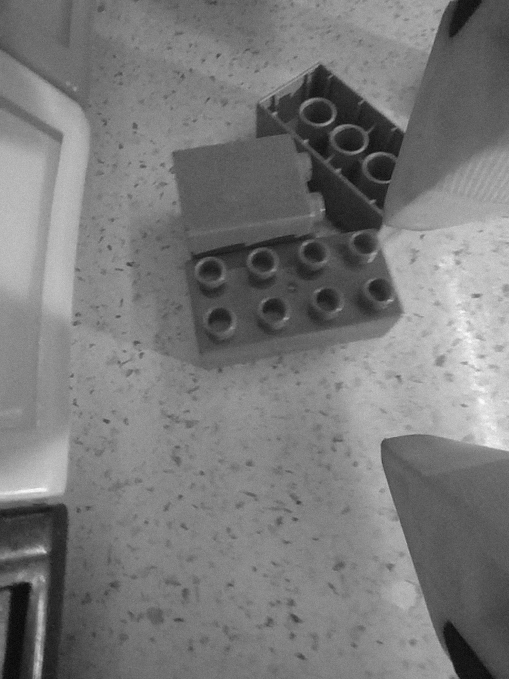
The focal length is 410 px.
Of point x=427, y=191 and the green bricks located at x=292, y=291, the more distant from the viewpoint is the green bricks located at x=292, y=291.
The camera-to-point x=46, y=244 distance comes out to 11.3 centimeters.
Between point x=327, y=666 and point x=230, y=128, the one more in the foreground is point x=327, y=666.
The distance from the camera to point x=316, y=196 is 12.5 centimeters.
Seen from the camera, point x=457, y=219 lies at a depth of 8.5 centimeters.
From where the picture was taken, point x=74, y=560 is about 12.0 centimeters away.
